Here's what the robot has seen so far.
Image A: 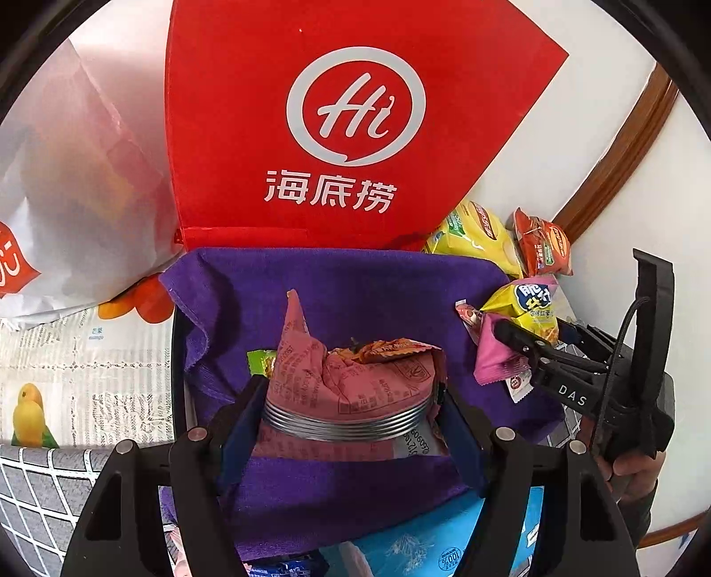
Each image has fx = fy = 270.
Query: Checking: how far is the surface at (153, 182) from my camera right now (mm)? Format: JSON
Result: {"result_mm": 157}
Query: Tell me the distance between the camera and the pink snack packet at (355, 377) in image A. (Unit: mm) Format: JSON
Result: {"result_mm": 103}
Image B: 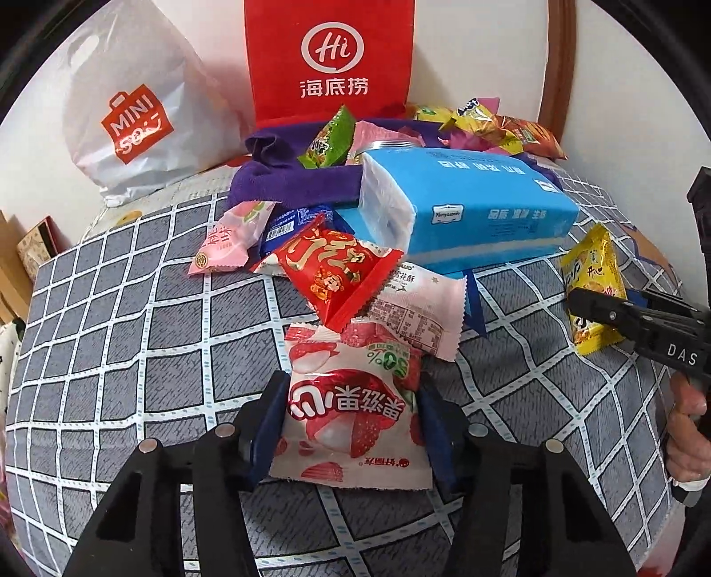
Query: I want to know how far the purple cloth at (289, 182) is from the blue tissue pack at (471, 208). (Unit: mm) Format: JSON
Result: {"result_mm": 127}
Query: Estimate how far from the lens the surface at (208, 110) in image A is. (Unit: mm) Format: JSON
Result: {"result_mm": 103}
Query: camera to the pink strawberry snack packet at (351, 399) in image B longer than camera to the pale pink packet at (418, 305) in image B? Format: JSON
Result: {"result": false}
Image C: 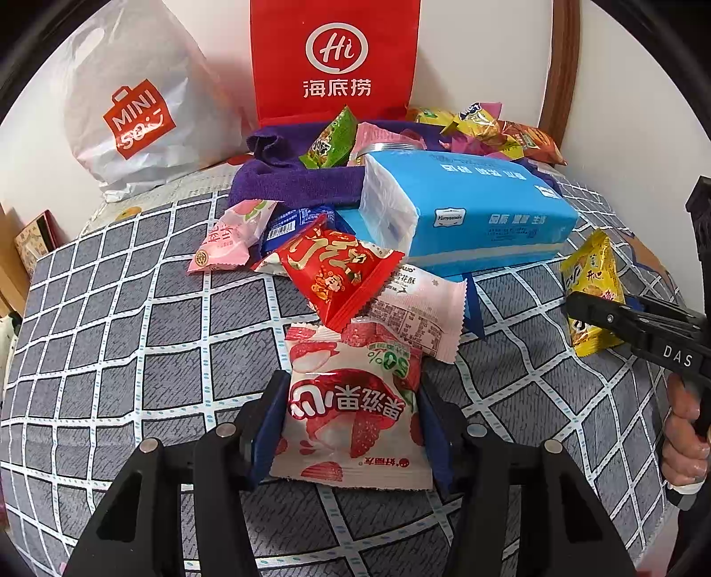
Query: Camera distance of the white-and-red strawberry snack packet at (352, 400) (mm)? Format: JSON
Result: {"result_mm": 93}
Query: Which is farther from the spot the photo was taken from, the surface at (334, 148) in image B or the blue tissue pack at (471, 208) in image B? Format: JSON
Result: {"result": "surface at (334, 148) in image B"}
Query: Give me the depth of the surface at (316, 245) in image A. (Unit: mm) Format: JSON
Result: {"result_mm": 220}
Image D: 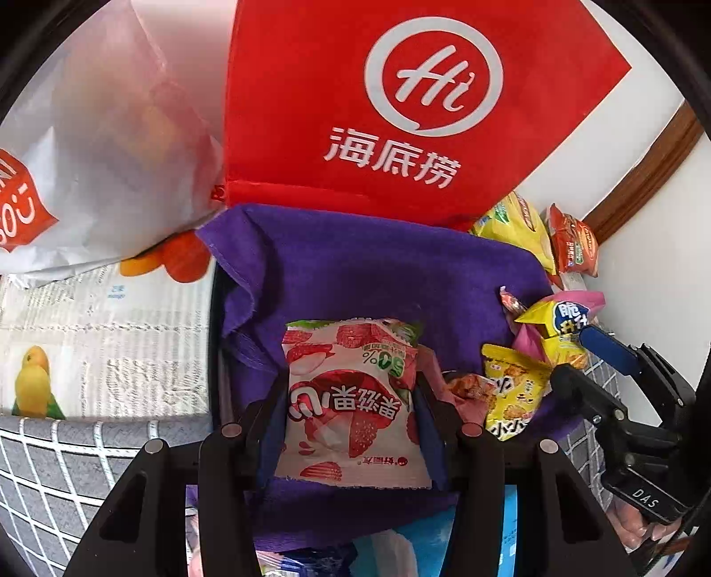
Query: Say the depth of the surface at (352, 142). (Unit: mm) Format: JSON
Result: {"result_mm": 146}
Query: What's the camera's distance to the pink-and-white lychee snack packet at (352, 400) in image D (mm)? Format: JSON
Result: {"result_mm": 95}
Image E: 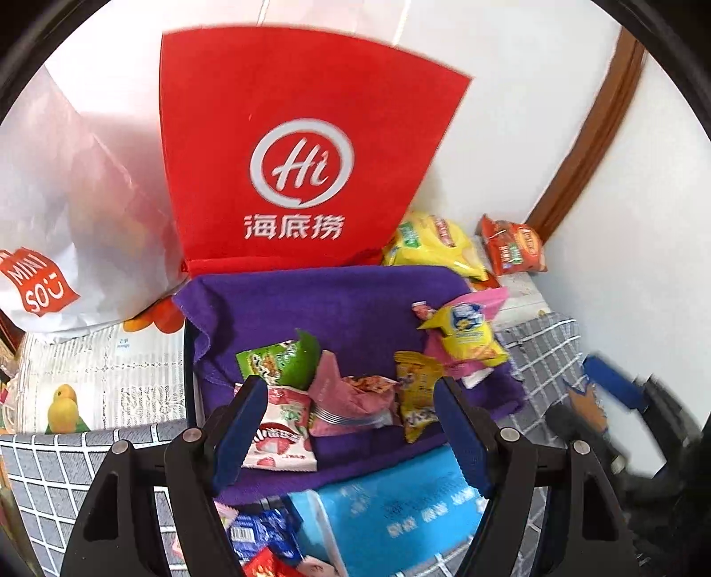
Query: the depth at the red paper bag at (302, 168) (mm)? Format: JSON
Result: {"result_mm": 197}
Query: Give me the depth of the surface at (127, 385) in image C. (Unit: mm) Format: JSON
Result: {"result_mm": 109}
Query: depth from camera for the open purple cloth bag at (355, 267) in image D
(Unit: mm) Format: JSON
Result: {"result_mm": 213}
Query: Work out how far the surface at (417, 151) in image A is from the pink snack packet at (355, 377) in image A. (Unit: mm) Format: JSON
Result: {"result_mm": 149}
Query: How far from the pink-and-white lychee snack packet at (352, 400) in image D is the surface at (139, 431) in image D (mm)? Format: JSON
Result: {"result_mm": 131}
